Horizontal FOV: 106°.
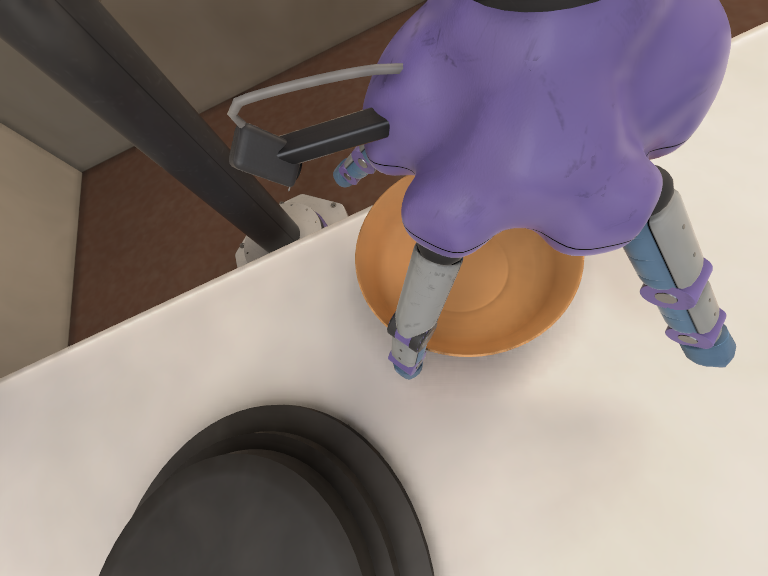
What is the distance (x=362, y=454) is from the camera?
0.24 m

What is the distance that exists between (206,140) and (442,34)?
29.99 inches

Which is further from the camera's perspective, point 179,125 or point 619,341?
point 179,125

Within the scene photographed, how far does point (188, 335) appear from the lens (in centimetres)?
33.4

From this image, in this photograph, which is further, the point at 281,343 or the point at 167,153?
the point at 167,153

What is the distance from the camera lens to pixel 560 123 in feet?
0.26

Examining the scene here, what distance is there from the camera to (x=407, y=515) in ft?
0.73

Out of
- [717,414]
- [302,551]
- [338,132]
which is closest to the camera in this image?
[338,132]

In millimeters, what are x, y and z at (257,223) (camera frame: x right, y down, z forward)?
(-386, -197, 892)

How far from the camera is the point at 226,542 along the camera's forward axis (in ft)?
0.66

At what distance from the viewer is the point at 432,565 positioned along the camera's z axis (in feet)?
0.71

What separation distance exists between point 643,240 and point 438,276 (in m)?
0.09

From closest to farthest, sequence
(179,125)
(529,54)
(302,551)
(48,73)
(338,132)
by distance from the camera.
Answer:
1. (529,54)
2. (338,132)
3. (302,551)
4. (48,73)
5. (179,125)

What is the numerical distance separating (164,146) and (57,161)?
1.75 m

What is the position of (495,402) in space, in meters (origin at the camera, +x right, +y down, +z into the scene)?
(0.094, 0.096, 0.246)

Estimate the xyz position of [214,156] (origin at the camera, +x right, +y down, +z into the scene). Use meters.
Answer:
(-0.402, -0.312, 0.693)

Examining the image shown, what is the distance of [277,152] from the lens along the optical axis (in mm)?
120

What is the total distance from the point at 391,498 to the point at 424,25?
0.28 metres

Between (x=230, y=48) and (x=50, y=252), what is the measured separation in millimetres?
1342

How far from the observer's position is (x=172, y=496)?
0.22 metres

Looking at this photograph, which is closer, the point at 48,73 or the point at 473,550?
the point at 473,550

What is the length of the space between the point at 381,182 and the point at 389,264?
1063mm

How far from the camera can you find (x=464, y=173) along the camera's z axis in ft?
0.31
